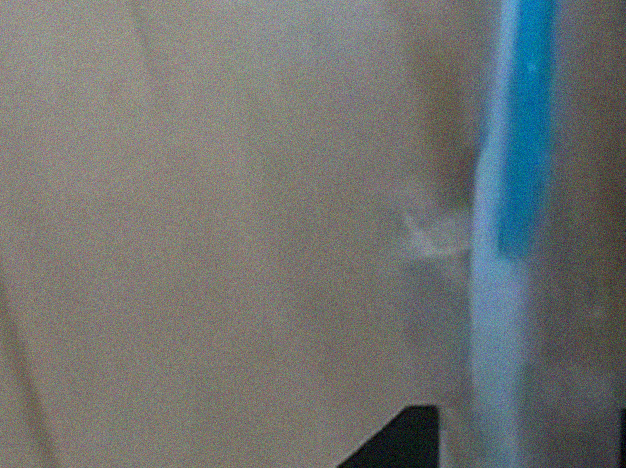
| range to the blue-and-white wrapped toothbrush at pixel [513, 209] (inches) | 4.3 |
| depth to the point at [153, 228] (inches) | 4.4 |
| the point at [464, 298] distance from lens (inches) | 4.4 |
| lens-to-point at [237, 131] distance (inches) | 4.3 |
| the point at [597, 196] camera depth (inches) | 4.3 |
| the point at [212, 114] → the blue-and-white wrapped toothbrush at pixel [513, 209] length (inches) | 1.5 |
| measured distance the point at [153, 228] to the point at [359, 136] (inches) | 1.1 |
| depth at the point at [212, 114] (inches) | 4.3 |
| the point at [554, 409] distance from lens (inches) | 4.3 |
